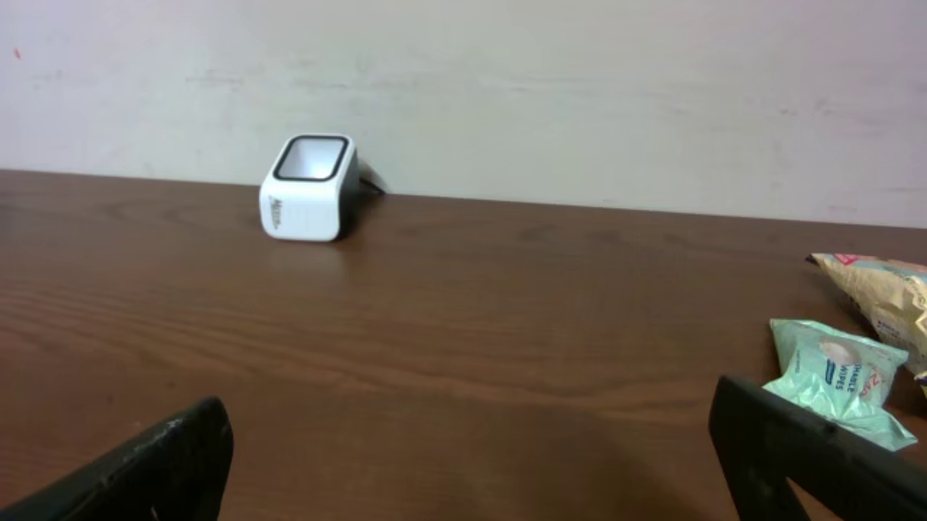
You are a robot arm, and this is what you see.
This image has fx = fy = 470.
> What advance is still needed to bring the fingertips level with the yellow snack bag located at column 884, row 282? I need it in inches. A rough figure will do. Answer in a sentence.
Projected onto the approach axis, the distance from the fingertips to the yellow snack bag located at column 884, row 282 comes to 9 in.
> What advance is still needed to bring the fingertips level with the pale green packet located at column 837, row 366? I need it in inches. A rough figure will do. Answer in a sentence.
Projected onto the approach axis, the distance from the fingertips to the pale green packet located at column 837, row 366 comes to 6 in.
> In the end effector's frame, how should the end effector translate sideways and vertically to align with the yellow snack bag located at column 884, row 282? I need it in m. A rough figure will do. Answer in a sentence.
The alignment correction needed for the yellow snack bag located at column 884, row 282 in the gripper's own frame is 0.32 m to the right and 0.09 m down.
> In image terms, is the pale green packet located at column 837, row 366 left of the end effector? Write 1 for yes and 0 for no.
0
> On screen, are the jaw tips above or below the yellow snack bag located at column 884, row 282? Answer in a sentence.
The jaw tips appear below the yellow snack bag located at column 884, row 282 in the camera image.
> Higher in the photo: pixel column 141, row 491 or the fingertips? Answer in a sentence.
The fingertips are higher in the photo.
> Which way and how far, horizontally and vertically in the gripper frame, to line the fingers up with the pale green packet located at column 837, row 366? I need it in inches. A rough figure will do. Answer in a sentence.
To line the gripper up with the pale green packet located at column 837, row 366 in its own frame, it should move 9 in to the right and 4 in down.
